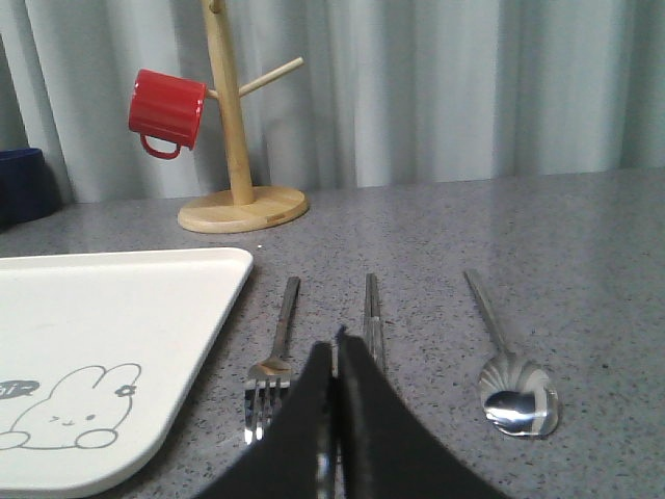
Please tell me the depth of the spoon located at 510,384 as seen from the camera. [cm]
26.9 centimetres.
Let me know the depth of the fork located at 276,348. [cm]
31.9 centimetres.
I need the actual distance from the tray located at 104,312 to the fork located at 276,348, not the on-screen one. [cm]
15.2 centimetres.
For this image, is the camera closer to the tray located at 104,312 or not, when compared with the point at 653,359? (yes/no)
No.
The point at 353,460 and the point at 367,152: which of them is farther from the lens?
The point at 367,152.
